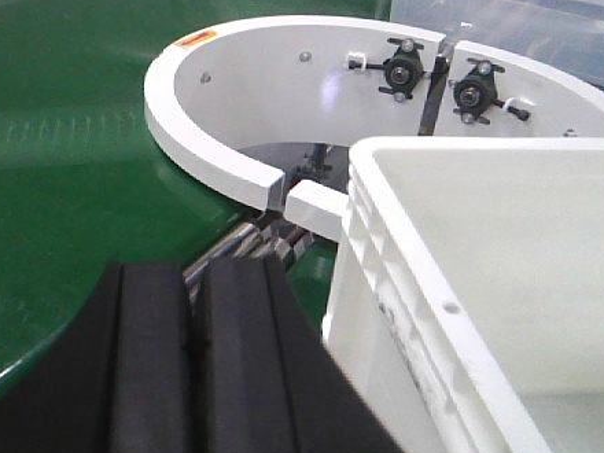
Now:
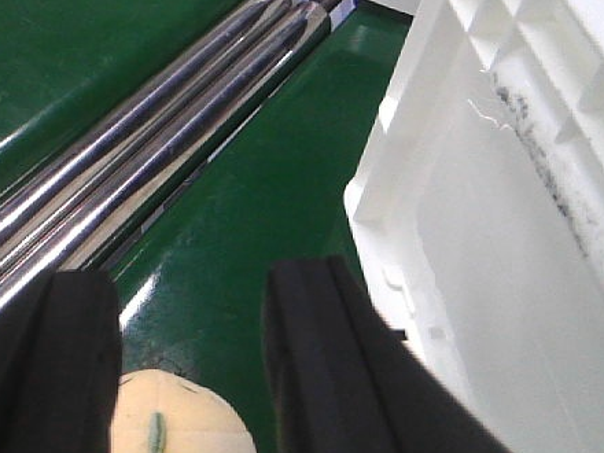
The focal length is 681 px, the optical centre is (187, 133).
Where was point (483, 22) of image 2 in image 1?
[368, 259]
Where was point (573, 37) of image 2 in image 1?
[409, 271]
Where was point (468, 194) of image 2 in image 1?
[382, 386]
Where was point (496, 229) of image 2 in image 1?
[398, 411]
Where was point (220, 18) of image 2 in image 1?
[205, 251]
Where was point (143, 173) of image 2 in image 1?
hidden
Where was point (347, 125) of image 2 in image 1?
hidden
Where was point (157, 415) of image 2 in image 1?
out of view
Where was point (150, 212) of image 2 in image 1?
hidden
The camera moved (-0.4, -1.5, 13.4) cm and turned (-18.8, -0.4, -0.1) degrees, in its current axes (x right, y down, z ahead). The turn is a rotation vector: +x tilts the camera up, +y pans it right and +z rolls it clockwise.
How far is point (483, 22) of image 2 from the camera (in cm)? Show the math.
Match in image 1: (368, 259)
Lens distortion: small
Corrected for the turn = (368, 259) rotated by (18.8, 0.4, 0.1) degrees = (372, 34)
Shift in x = 372 - 483 = -111 px
Pixels from centre = 372 - 187 = 185 px
Depth = (focal length * move right - pixels from centre * move ahead) / shift = (681 * (-0.4) - 185 * 13.4) / (-111) = (-272.4 - 2479) / (-111) = -2751.4 / (-111) = 24.8 cm
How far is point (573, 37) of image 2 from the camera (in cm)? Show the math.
Match in image 1: (409, 271)
Lens distortion: small
Corrected for the turn = (409, 271) rotated by (18.8, 0.4, 0.1) degrees = (412, 46)
Shift in x = 412 - 573 = -161 px
Pixels from centre = 412 - 187 = 225 px
Depth = (focal length * move right - pixels from centre * move ahead) / shift = (681 * (-0.4) - 225 * 13.4) / (-161) = (-272.4 - 3015) / (-161) = -3287.4 / (-161) = 20.4 cm
